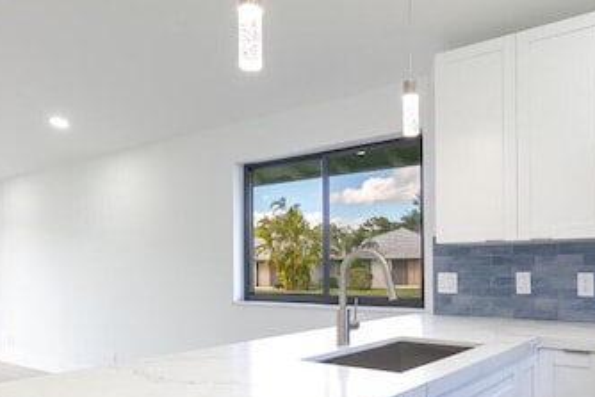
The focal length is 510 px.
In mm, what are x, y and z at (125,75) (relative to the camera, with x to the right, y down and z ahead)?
(-1170, -829, 3894)

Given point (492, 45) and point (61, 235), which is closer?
point (492, 45)

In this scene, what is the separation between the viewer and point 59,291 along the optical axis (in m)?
6.29

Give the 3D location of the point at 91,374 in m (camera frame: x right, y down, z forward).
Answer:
(-0.57, 0.50, 1.48)

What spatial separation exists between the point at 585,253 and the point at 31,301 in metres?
6.44

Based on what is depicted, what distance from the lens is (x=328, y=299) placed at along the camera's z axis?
3848 mm

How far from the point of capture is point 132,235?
5404 millimetres

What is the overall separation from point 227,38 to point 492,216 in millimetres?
1860

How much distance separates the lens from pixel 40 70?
12.9ft

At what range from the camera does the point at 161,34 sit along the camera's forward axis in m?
3.28

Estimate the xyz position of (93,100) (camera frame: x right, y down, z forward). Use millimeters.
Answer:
(-1559, -732, 4364)

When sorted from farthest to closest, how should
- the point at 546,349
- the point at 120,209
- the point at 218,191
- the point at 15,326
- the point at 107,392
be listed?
the point at 15,326
the point at 120,209
the point at 218,191
the point at 546,349
the point at 107,392

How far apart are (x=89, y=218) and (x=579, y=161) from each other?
512cm

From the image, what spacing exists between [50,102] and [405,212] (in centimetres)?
299

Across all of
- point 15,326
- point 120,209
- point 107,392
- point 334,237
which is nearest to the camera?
point 107,392

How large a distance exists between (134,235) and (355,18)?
346 cm

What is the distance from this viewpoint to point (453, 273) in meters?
2.98

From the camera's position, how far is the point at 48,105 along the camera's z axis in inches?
181

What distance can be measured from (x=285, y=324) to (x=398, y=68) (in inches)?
80.6

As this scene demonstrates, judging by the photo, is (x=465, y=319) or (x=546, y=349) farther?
(x=465, y=319)

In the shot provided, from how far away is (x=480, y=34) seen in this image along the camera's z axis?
2841 mm

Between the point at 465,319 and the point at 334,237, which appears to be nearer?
the point at 465,319

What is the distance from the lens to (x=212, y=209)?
463cm
